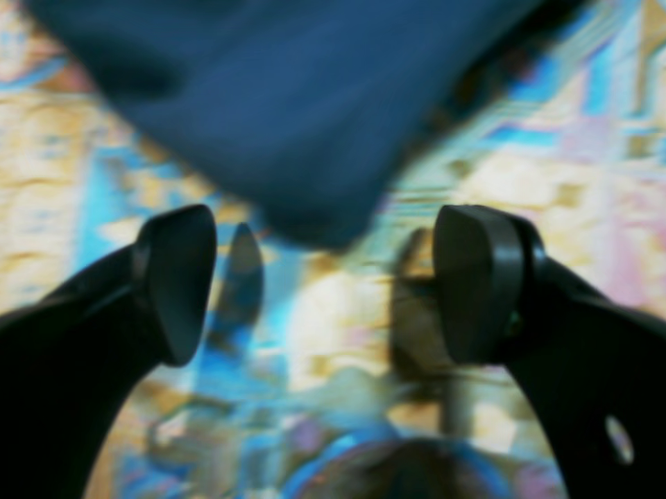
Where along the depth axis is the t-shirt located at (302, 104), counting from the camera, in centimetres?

12.9

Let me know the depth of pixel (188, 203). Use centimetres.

13.6

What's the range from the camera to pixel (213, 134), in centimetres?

13.3

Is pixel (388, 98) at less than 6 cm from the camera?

Nope.

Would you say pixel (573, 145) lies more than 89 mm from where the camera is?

Yep.

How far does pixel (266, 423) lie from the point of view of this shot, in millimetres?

124

